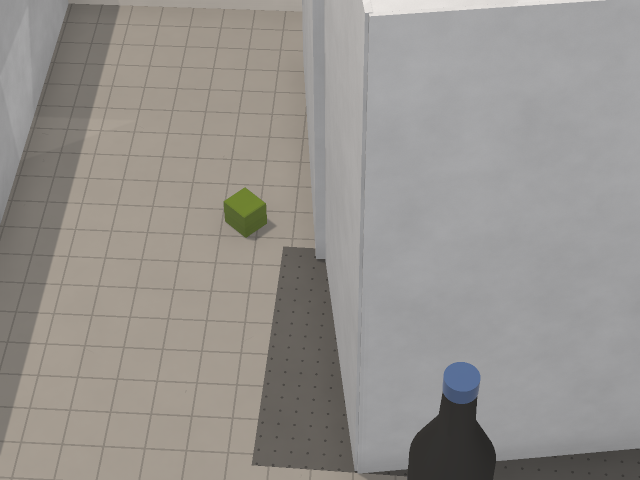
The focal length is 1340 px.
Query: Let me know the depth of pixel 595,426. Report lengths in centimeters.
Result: approximately 135 cm
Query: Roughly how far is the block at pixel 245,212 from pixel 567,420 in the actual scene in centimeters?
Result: approximately 46 cm
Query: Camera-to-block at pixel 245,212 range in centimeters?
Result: approximately 158 cm
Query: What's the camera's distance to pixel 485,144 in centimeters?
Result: approximately 105 cm
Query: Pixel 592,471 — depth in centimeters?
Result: approximately 137 cm
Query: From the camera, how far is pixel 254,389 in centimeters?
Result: approximately 145 cm
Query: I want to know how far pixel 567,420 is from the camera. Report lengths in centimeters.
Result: approximately 134 cm
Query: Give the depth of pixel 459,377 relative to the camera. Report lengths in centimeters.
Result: approximately 108 cm
